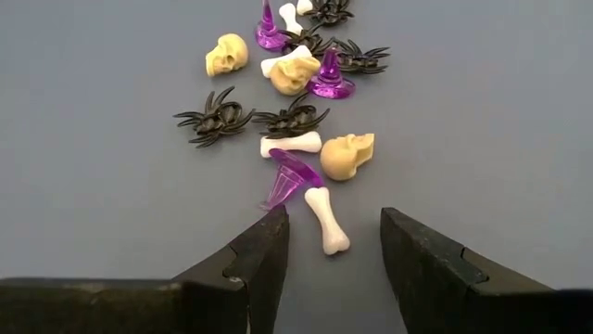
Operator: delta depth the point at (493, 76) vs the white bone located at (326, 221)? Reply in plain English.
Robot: With the white bone located at (326, 221) set to zero depth, the point at (493, 76) sits at 37 mm.
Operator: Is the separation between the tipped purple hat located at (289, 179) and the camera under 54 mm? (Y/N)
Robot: N
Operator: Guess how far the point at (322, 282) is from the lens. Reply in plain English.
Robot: The depth of the point at (322, 282) is 102 mm.
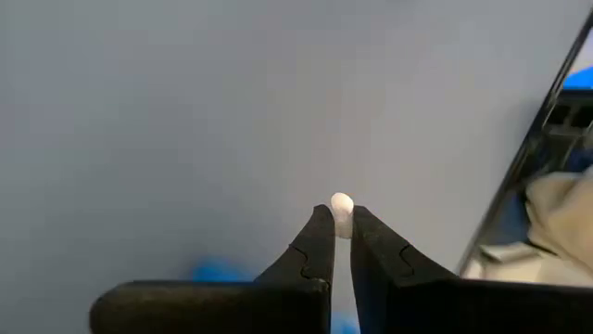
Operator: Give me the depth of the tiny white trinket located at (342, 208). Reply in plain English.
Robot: From where the picture was taken, the tiny white trinket located at (342, 208) is about 101 mm away.
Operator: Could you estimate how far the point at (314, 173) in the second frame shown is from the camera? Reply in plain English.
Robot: The camera's distance to the point at (314, 173) in the second frame shown comes out to 223 mm.
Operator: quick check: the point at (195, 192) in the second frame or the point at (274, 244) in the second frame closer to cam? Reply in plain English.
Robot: Looking at the point at (195, 192) in the second frame and the point at (274, 244) in the second frame, what sits nearer the lens is the point at (195, 192) in the second frame.
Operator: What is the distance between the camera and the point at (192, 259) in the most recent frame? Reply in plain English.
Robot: Seen from the camera, the point at (192, 259) in the most recent frame lies at a depth of 188 mm.
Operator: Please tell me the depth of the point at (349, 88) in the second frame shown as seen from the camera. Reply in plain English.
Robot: The z-distance from the camera to the point at (349, 88) in the second frame shown is 224 mm.
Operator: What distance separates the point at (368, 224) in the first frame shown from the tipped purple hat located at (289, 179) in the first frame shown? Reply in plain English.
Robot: The segment joining the point at (368, 224) in the first frame shown and the tipped purple hat located at (289, 179) in the first frame shown has a length of 34 mm.
